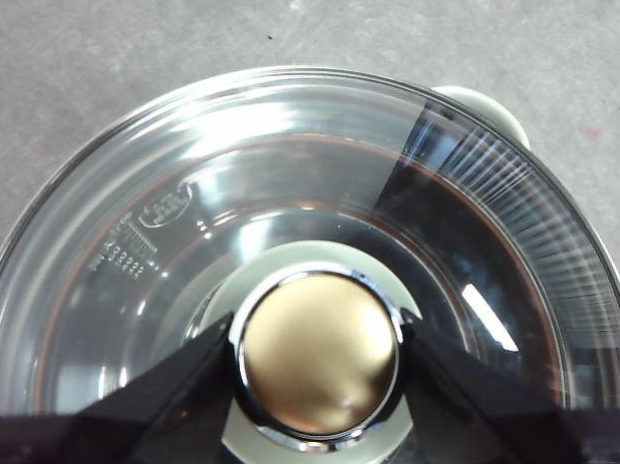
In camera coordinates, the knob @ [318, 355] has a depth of 11.4 centimetres.
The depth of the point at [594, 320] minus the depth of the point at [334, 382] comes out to 6.5 centimetres.
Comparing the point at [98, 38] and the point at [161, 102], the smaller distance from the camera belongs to the point at [161, 102].
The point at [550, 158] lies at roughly 35.9 centimetres from the camera.
